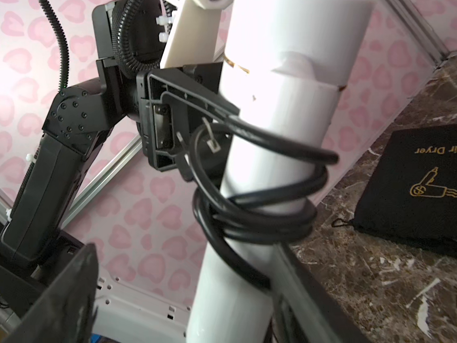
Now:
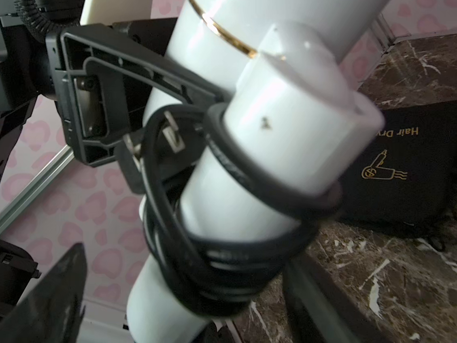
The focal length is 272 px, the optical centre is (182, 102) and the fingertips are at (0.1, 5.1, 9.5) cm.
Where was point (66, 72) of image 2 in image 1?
[148, 100]
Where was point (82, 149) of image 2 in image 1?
[154, 157]
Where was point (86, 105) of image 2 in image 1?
[160, 125]
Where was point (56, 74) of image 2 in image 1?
[141, 102]
